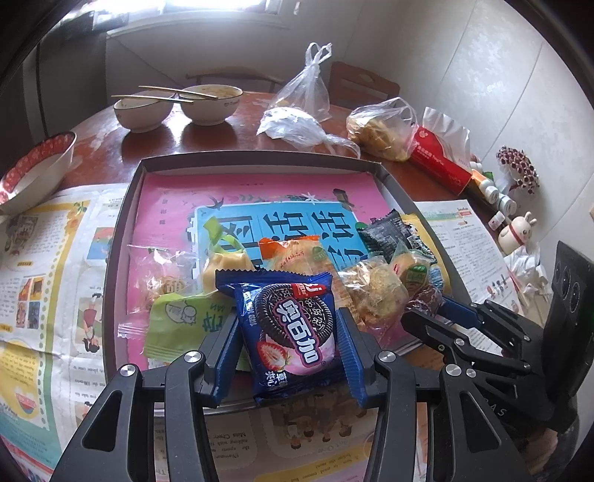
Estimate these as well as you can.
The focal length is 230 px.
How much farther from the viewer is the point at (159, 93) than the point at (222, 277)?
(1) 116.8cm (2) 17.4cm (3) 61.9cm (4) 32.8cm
(2)
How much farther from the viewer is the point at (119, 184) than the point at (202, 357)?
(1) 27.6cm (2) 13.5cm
(2)
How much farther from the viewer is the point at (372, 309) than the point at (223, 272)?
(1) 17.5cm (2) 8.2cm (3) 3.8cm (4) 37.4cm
(3)
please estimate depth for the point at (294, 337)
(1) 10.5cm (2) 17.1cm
(1)
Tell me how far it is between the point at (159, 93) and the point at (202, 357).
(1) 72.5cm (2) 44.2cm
(2)
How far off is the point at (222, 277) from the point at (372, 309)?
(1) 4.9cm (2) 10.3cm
(2)
